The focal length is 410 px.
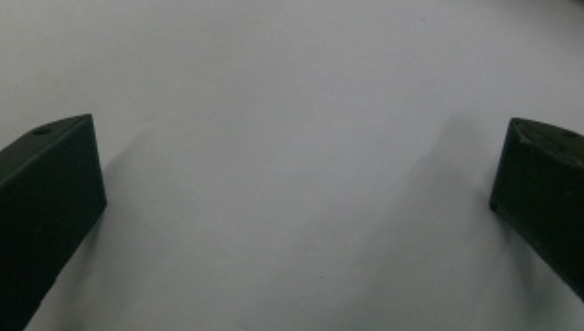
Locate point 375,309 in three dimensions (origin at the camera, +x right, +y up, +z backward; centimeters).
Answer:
(1.8, -3.1, -9.1)

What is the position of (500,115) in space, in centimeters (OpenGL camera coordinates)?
(5.7, 1.4, -11.3)

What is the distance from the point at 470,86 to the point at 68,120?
0.103 m

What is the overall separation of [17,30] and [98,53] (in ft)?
0.085

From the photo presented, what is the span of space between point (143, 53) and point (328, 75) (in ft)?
0.173

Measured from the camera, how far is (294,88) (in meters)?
0.111

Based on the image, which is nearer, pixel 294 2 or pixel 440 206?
pixel 440 206

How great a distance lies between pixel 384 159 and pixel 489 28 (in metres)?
0.058

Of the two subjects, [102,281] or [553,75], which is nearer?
[102,281]

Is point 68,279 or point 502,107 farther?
point 502,107

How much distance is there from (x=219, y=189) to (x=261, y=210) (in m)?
0.011

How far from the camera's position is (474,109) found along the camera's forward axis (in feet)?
0.370

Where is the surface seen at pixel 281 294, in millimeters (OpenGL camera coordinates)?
(-2, -28, -91)

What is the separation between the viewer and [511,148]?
0.083 meters

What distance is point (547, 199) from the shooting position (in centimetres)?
7.6

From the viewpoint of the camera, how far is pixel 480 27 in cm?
12.4

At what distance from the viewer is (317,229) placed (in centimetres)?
9.7

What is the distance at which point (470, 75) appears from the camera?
0.117 meters

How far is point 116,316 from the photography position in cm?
8.7

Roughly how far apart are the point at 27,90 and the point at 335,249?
9.1cm

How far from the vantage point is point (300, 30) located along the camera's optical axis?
11.8cm
